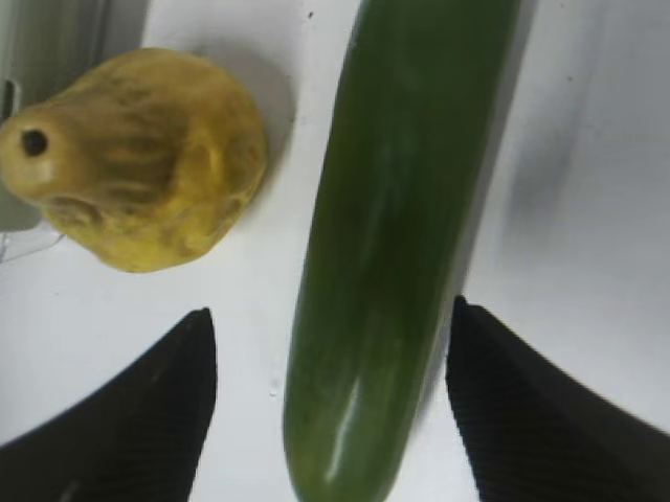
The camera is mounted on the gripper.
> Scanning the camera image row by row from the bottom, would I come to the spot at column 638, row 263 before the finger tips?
no
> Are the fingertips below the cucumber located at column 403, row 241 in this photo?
yes
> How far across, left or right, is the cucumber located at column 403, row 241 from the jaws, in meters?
right by 0.018 m
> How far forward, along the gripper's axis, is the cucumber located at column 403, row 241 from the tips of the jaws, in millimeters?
17 mm
